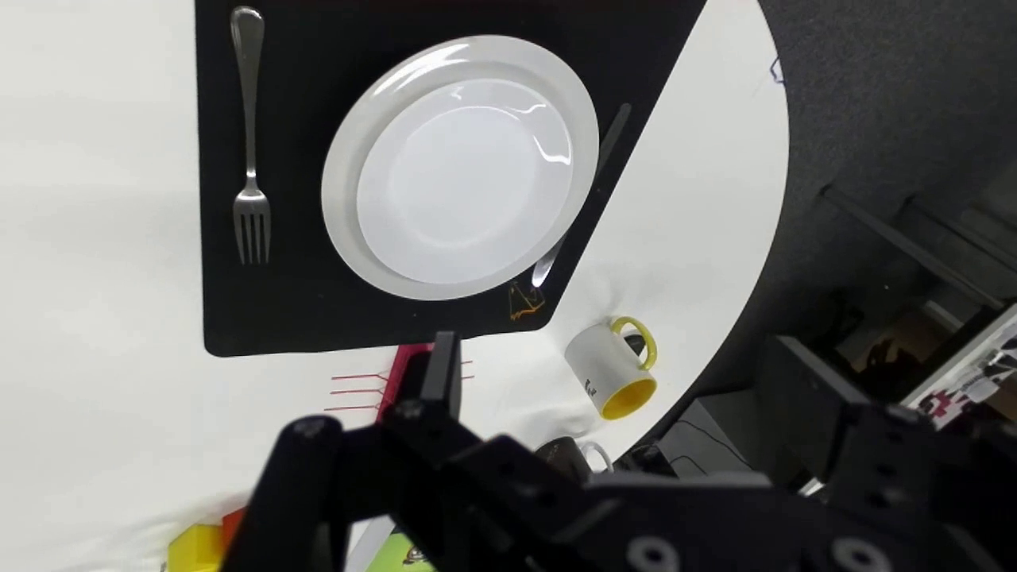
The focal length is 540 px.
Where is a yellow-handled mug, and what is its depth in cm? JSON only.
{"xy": [605, 366], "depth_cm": 67.0}
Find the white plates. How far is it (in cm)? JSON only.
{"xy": [462, 175], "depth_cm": 46.2}
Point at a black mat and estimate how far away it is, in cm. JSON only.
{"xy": [275, 318], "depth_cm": 48.9}
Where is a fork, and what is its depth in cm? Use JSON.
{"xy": [250, 152], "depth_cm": 37.8}
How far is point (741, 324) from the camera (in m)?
2.590
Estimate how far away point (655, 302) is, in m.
0.735
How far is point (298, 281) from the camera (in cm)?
47.2
